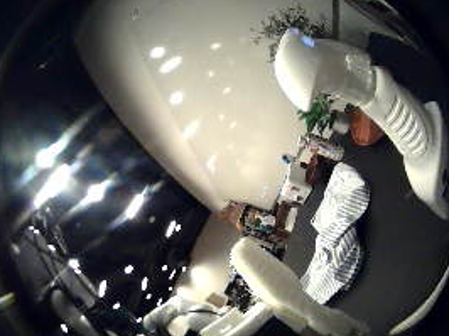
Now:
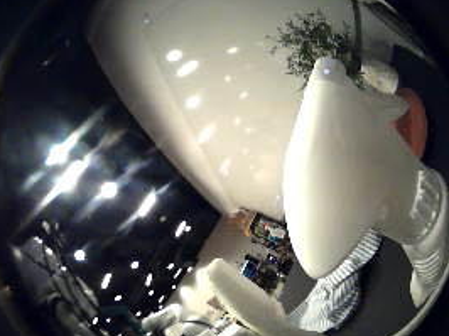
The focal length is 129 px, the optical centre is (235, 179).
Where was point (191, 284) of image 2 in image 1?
[187, 284]
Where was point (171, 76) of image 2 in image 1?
[156, 73]
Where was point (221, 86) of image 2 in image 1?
[206, 82]
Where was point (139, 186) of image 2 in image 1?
[127, 187]
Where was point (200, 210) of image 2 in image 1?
[188, 208]
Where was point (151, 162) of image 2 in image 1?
[138, 163]
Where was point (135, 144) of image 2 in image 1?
[123, 144]
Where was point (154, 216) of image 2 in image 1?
[143, 217]
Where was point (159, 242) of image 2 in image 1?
[149, 244]
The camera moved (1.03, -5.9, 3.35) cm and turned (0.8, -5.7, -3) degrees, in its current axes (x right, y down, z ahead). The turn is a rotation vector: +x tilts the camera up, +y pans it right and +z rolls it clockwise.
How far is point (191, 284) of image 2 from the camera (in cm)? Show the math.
Match in image 1: (187, 284)
Lens distortion: too large to triangulate
Depth by eye: about 436.2 cm
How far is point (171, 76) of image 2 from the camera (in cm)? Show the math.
Match in image 1: (156, 73)
Lens distortion: too large to triangulate
Depth by eye: about 82.6 cm
